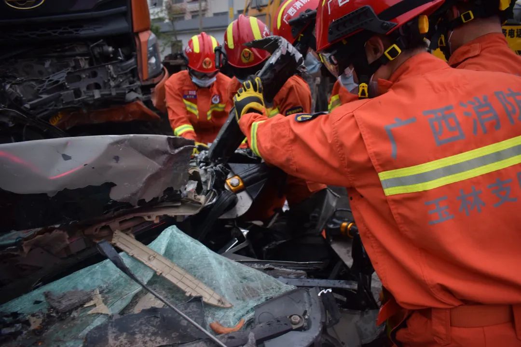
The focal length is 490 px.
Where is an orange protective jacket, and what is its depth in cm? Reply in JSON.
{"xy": [285, 106], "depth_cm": 232.7}
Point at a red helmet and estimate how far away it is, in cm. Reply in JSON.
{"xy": [242, 37], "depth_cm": 240.1}
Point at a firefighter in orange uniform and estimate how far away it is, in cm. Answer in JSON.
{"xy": [281, 100], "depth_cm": 233.3}
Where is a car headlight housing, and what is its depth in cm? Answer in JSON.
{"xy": [154, 57], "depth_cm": 309.9}
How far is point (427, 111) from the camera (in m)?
1.214
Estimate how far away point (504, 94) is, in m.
1.233
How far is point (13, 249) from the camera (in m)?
1.243
